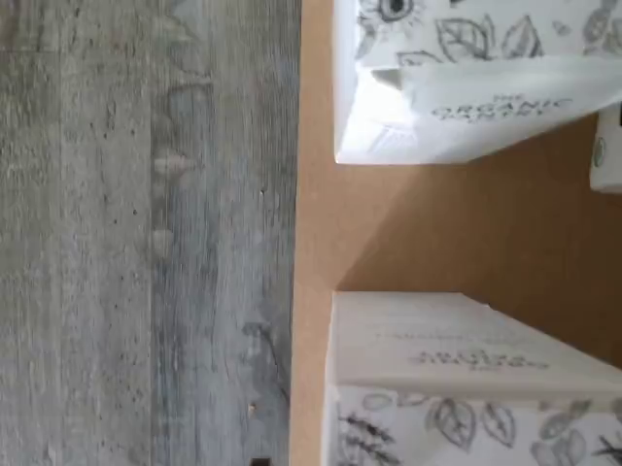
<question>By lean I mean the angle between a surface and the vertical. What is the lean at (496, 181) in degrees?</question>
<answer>85</answer>
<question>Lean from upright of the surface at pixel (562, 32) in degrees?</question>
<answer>83</answer>
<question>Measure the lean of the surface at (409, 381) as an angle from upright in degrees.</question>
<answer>4</answer>
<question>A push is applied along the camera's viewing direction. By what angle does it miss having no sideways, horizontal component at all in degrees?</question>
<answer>2</answer>
